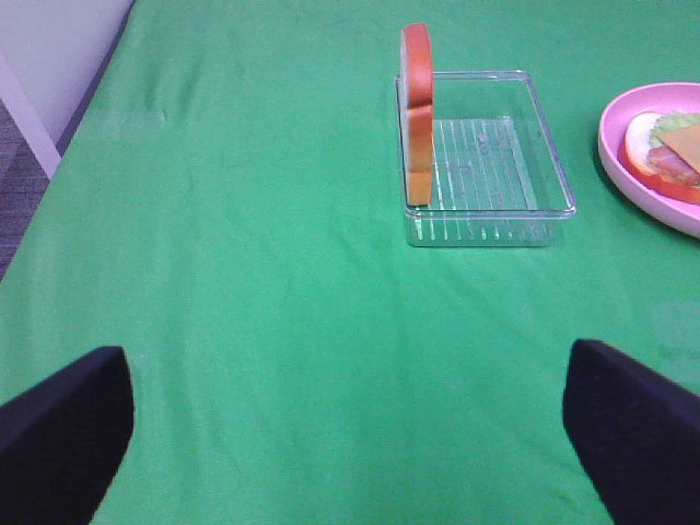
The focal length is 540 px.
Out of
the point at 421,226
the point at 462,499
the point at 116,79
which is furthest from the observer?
the point at 116,79

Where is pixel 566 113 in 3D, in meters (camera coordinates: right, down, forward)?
(0.231, -0.133, 0.577)

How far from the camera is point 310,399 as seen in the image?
1.229ft

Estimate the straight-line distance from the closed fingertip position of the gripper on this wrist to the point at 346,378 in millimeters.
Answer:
272

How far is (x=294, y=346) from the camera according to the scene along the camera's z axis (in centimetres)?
40.1

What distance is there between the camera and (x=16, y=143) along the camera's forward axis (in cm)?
153.8

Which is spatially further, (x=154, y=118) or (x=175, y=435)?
(x=154, y=118)

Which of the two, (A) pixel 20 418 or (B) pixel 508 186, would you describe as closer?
(A) pixel 20 418

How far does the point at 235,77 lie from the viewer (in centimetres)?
62.5

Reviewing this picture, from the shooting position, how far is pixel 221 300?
0.428m

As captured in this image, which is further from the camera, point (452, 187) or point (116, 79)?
point (116, 79)

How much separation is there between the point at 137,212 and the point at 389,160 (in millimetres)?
241

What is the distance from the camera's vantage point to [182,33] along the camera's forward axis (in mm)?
685

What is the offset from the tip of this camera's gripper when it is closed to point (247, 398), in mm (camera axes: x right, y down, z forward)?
(-69, 79, 255)

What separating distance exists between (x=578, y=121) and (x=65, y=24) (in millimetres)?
554

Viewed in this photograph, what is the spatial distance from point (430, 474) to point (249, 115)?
399 mm

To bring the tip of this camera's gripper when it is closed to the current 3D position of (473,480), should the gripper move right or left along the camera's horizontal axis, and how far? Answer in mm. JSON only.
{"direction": "right", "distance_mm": 78}

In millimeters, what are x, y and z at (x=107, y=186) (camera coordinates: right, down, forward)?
(-226, -49, 511)

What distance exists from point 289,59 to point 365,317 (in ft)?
1.211

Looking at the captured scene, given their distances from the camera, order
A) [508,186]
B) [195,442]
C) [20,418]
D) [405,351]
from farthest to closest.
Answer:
[508,186]
[405,351]
[195,442]
[20,418]

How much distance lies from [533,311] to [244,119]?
349 millimetres

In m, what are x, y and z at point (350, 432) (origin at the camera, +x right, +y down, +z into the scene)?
(0.002, 0.129, 0.360)

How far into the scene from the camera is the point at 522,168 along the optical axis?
0.520m

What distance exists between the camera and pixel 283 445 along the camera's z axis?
355 mm

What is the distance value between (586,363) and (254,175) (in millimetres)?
439

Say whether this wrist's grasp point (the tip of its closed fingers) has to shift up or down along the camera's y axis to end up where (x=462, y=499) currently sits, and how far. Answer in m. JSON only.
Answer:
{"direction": "down", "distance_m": 0.128}

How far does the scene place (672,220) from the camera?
0.451m
